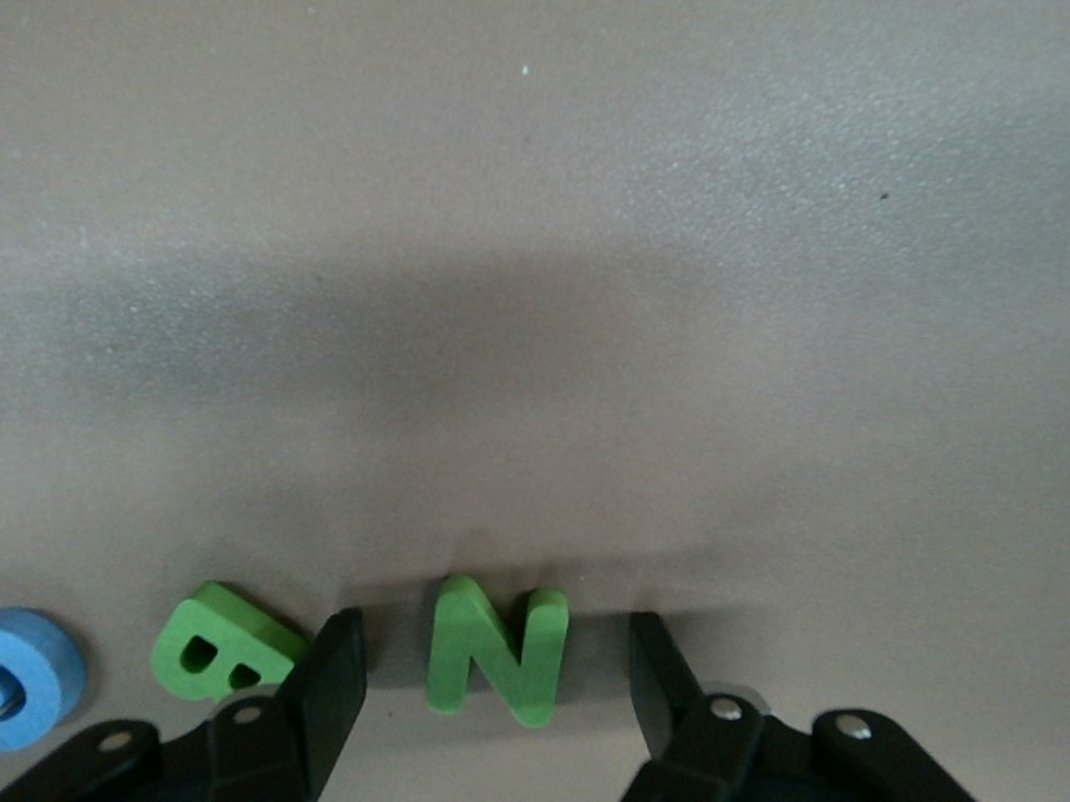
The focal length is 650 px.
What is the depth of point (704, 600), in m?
0.14
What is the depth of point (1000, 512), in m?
0.14
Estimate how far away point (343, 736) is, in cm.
13.9
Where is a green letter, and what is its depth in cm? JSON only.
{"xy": [470, 630], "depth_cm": 14.1}
